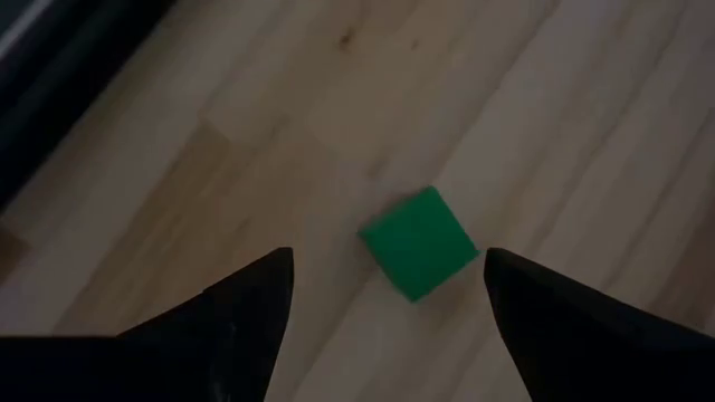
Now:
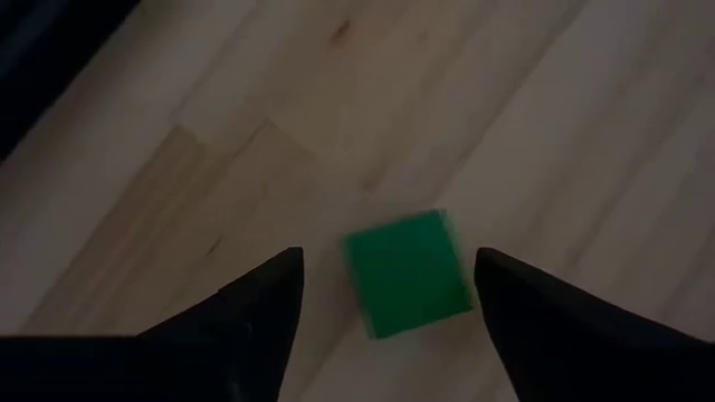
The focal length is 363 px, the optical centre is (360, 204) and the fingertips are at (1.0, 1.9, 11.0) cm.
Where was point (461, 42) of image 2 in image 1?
[452, 45]
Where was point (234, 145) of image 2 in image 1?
[255, 140]
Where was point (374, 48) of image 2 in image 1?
[376, 52]
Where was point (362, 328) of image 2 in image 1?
[378, 286]
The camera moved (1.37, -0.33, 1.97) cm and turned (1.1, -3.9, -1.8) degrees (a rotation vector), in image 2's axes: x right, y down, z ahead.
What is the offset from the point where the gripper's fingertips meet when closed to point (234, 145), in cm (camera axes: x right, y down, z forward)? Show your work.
Same point in image 1: (255, 140)
Lens distortion: small
Corrected for the turn = (255, 140) rotated by (-1.1, 3.9, 1.8) degrees = (283, 145)
Parallax in x = 283 - 234 = 49 px
Pixels from centre = 283 - 360 = -77 px
Depth = (focal length × move right - pixels from centre × move ahead) / parallax = (363 × 1.37 - (-77) × 1.97) / 49 = (497.31 - (-151.69)) / 49 = 649 / 49 = 13.2 cm
Right of the camera = (x - centre x) × depth / focal length = (234 - 360) × 13.2 / 363 = -4.6 cm
Down from the camera = (y - centre y) × depth / focal length = (145 - 204) × 13.2 / 363 = -2.1 cm
From the fingertips = (right, down, depth) - fingertips = (-4.6, -2.1, 13.2) - (1.0, 1.9, 11.0) = (-5.6, -4.0, 2.2) cm
Would the fingertips close on that exact spot? no
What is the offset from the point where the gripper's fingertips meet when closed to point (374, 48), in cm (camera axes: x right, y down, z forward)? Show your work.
Same point in image 1: (376, 52)
Lens distortion: small
Corrected for the turn = (376, 52) rotated by (-1.1, 3.9, 1.8) degrees = (405, 60)
Parallax in x = 405 - 374 = 31 px
Pixels from centre = 405 - 360 = 45 px
Depth = (focal length × move right - pixels from centre × move ahead) / parallax = (363 × 1.37 - 45 × 1.97) / 31 = (497.31 - 88.65) / 31 = 408.66 / 31 = 13.2 cm
Right of the camera = (x - centre x) × depth / focal length = (374 - 360) × 13.2 / 363 = 0.5 cm
Down from the camera = (y - centre y) × depth / focal length = (48 - 204) × 13.2 / 363 = -5.7 cm
From the fingertips = (right, down, depth) - fingertips = (0.5, -5.7, 13.2) - (1.0, 1.9, 11.0) = (-0.5, -7.6, 2.2) cm
Would the fingertips close on that exact spot? no
